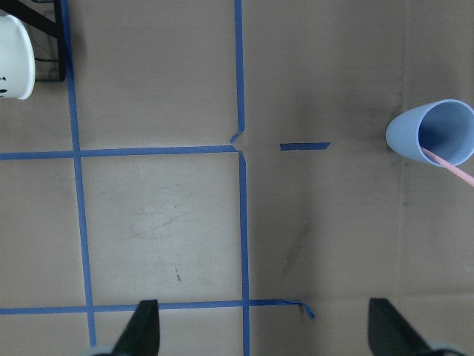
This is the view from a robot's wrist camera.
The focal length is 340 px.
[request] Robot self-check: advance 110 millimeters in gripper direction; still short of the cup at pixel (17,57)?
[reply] Yes
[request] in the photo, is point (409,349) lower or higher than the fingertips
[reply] Lower
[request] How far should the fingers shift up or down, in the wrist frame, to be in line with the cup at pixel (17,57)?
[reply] Up by 165 millimeters
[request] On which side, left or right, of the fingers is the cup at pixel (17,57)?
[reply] Left
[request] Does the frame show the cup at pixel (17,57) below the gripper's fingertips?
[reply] No
